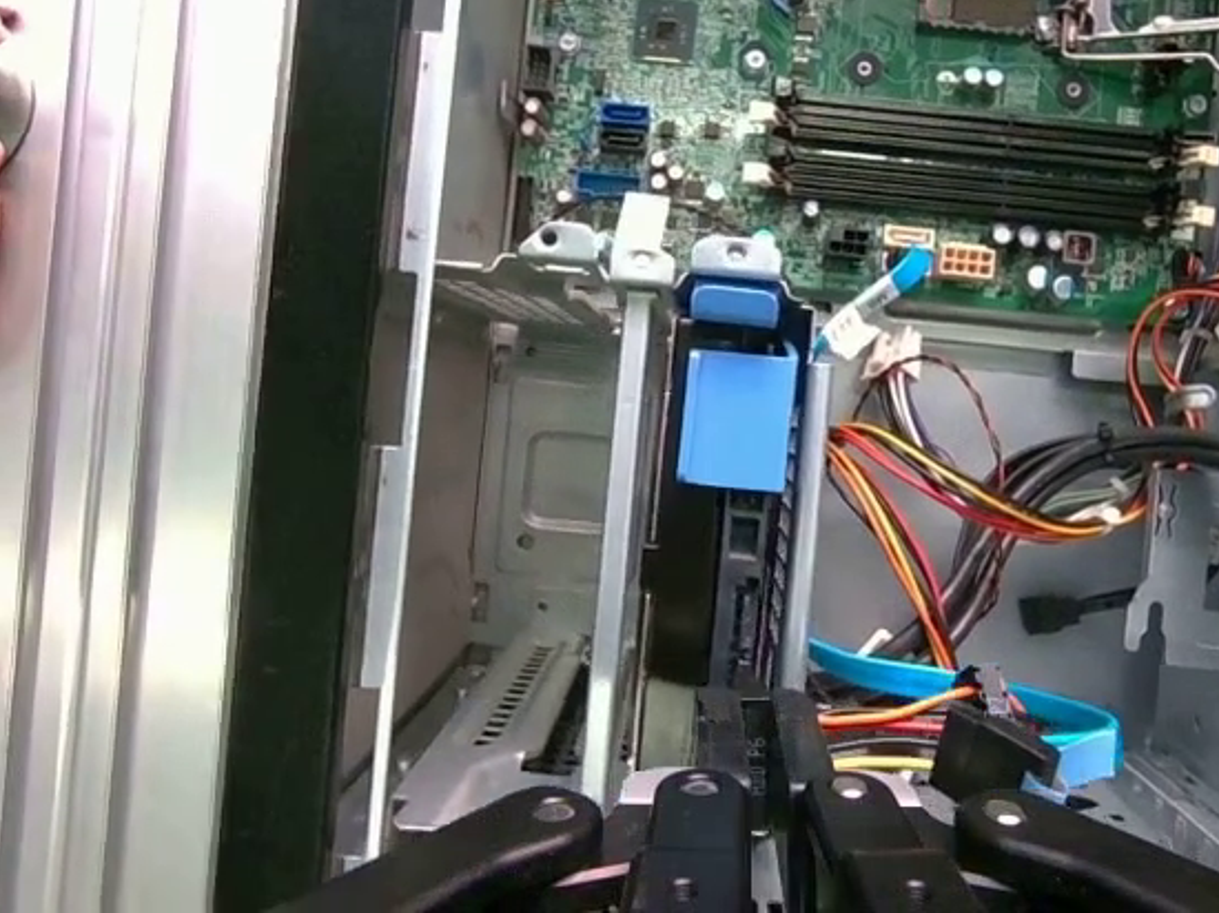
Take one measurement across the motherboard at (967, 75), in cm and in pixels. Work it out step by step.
Actual size ~ 24.4 cm
Edge pixels: (527, 49), (1213, 91)
Size in the image = sqrt((1213 - 527)**2 + (91 - 49)**2) = 687 px
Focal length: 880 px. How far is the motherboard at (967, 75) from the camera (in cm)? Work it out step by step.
Distance = focal length * actual size / size in the image = 880 * 24.4 / 687 = 31.3 cm
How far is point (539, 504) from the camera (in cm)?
32.5
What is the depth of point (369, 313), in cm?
15.5
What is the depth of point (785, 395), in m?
0.171
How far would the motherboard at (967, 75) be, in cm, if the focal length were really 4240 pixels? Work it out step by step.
Distance = focal length * actual size / size in the image = 4240 * 24.4 / 687 = 150.6 cm
